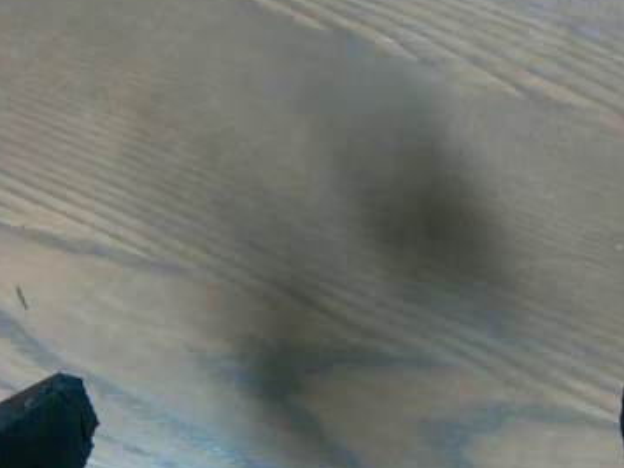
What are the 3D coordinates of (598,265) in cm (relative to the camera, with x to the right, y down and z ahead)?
(16.4, 1.8, 31.5)

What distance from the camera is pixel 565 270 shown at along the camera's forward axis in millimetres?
314

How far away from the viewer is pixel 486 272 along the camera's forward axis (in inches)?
12.29

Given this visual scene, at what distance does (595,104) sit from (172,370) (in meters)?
0.303

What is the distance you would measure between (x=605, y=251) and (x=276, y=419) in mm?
206

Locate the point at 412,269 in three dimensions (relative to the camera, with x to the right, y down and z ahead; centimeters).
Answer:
(5.6, 1.9, 31.2)

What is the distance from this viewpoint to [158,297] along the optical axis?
11.90 inches

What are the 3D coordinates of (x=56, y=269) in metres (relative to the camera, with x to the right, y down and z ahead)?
(-0.132, 0.018, 0.306)

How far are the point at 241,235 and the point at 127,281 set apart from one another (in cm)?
6.3

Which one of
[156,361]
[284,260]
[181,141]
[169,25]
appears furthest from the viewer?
[169,25]

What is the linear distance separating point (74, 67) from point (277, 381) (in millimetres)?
225

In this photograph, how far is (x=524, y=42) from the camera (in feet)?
1.218

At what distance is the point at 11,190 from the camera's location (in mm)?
321

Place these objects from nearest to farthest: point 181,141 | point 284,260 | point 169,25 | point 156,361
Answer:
point 156,361
point 284,260
point 181,141
point 169,25

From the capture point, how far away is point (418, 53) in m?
0.365

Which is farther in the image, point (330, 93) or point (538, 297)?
point (330, 93)

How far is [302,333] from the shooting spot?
0.297m

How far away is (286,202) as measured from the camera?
0.323 metres

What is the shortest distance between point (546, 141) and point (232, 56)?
0.204 meters

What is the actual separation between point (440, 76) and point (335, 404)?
0.696ft

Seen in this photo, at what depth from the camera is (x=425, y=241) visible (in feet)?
1.043

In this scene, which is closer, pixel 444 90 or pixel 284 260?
pixel 284 260

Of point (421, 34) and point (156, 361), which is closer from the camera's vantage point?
point (156, 361)
